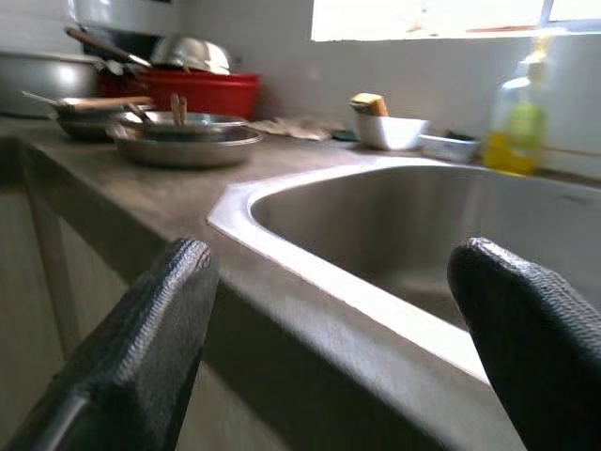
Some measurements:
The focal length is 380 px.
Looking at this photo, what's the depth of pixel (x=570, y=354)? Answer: Approximately 6.1 cm
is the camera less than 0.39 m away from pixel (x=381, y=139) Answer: No
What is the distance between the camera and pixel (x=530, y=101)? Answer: Approximately 50.5 cm
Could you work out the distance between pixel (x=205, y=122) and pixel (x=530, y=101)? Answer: Approximately 43.4 cm
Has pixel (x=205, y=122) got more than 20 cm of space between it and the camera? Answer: Yes
